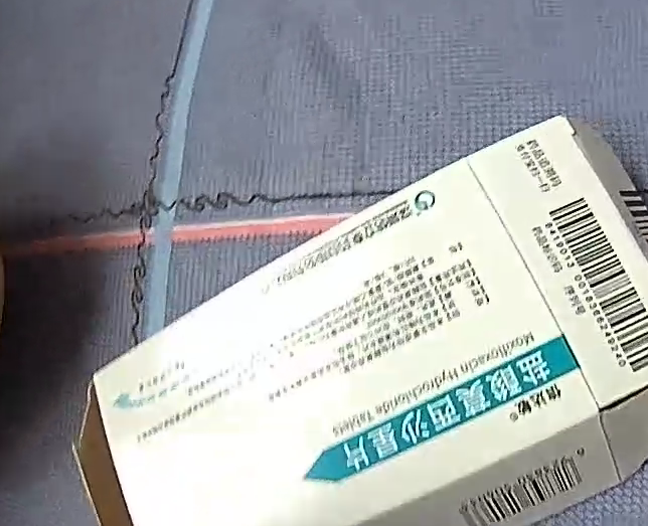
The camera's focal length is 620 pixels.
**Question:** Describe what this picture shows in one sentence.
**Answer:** A white medicine box with a teal band and Chinese writing lies at an angle on a grey-blue fabric crossed by a light blue stripe and a pinkish-red stripe.

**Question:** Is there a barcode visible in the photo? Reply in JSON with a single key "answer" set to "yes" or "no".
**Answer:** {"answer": "yes"}

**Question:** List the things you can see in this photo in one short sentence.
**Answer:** A medicine box and a grey-blue cloth with coloured stripes and dark wavy threads.

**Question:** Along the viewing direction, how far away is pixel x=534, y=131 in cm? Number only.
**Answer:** 12.4

